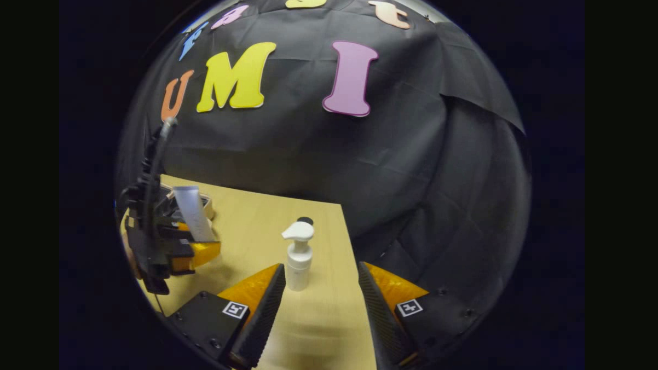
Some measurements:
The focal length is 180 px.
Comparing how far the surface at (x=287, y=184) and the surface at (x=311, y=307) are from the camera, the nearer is the surface at (x=311, y=307).
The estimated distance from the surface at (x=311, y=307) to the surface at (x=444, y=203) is 27 inches.
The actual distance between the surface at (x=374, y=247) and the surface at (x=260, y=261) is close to 28 inches.
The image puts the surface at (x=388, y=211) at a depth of 32 inches.
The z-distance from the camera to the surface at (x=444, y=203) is 26 inches.
